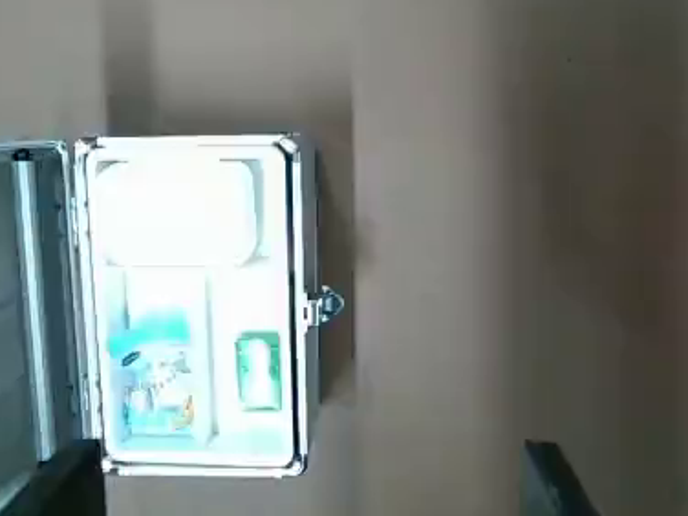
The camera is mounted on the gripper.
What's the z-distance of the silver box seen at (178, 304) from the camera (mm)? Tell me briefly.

Approximately 543 mm.

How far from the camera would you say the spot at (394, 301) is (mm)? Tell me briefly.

Roughly 627 mm from the viewpoint.

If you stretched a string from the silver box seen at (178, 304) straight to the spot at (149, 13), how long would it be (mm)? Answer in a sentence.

They're about 250 mm apart.

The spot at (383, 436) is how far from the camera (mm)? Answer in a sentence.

The camera is 651 mm from the spot at (383, 436).

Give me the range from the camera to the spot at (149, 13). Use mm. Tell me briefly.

Around 591 mm.

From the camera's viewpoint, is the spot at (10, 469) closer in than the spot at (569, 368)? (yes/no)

Yes.

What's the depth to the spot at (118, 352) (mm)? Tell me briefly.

About 544 mm.

